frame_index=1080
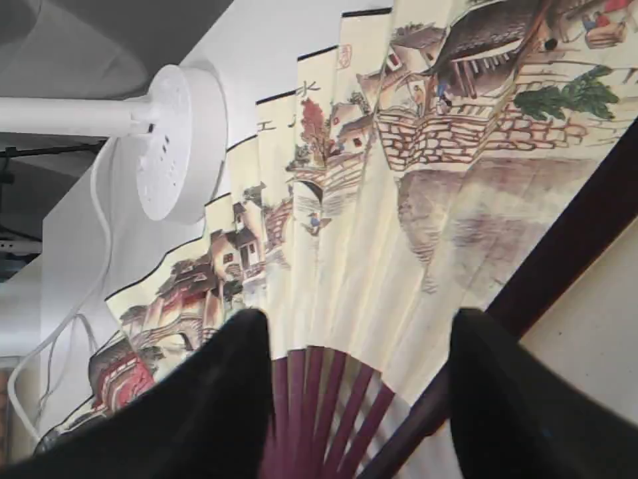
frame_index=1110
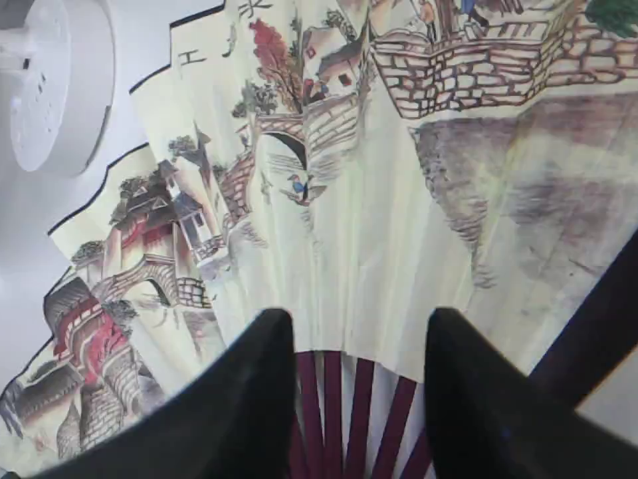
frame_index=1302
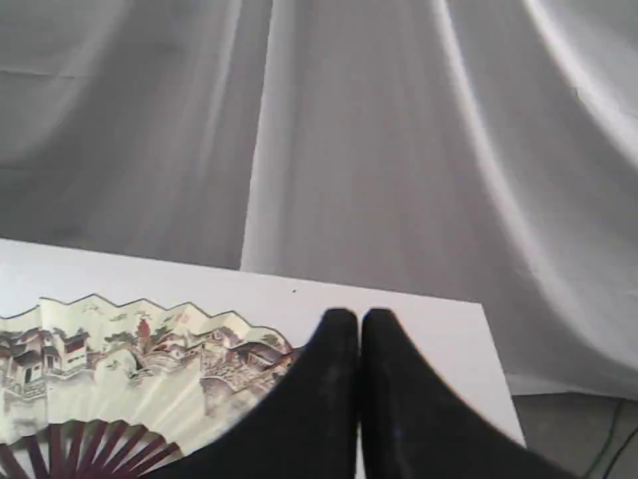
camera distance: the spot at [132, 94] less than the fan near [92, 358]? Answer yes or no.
No

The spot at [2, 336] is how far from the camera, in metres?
It's 0.686 m away.

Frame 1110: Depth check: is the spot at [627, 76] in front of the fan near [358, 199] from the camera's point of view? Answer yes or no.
Yes

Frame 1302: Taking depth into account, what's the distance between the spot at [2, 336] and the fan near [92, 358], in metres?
About 0.113 m apart.

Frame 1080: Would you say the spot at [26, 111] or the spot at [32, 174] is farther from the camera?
The spot at [32, 174] is further.

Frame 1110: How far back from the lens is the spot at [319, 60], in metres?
Roughly 0.256 m from the viewpoint.

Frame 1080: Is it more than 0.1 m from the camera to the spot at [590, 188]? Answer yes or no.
Yes

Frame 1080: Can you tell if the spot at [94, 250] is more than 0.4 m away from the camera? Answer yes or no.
Yes

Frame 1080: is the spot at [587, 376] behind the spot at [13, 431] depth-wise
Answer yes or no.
No

